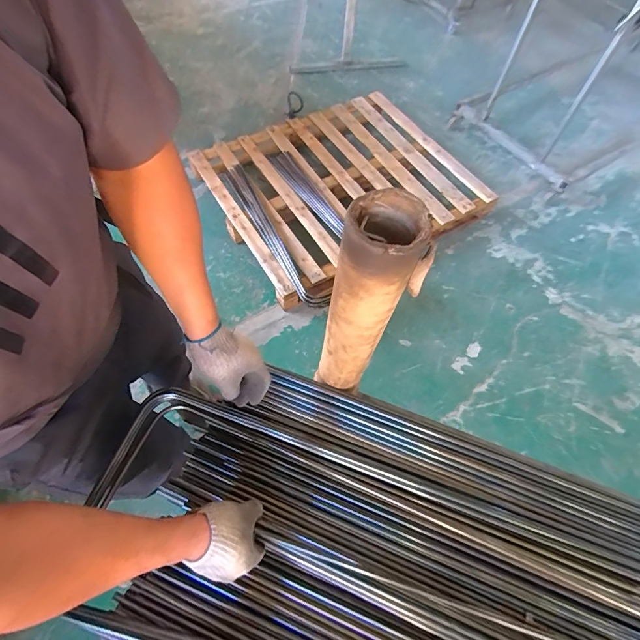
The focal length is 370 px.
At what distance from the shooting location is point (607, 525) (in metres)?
0.624

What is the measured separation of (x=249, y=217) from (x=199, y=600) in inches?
54.85

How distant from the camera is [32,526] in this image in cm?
35.0

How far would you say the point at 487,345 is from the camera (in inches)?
59.43

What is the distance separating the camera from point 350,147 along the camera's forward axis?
1819 millimetres

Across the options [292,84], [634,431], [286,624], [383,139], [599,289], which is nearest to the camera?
[286,624]

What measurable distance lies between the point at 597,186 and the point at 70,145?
2303 millimetres

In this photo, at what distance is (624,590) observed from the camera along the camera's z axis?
0.585m

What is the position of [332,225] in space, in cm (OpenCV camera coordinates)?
(5.2, -40.8, 161.9)

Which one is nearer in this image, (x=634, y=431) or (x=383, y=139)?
(x=634, y=431)

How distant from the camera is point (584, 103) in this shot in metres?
2.103

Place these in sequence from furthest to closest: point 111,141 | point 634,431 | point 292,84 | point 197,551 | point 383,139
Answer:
point 292,84 > point 383,139 > point 634,431 > point 197,551 > point 111,141

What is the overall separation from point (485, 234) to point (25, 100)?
1.822 m

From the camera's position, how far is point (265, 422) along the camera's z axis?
26.41 inches

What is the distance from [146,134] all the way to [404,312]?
1.267 metres

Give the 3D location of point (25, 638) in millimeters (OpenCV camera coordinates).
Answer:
(-789, 854, 1001)

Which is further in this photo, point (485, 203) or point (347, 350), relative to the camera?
point (485, 203)

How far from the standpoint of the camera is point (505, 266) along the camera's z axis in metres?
1.685

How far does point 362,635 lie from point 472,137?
89.09 inches

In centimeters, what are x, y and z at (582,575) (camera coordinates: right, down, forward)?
(41.9, 40.7, 59.5)

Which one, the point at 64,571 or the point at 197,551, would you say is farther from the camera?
the point at 197,551

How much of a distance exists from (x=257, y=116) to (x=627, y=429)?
7.491ft

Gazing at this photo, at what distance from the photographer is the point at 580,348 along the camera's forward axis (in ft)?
4.928
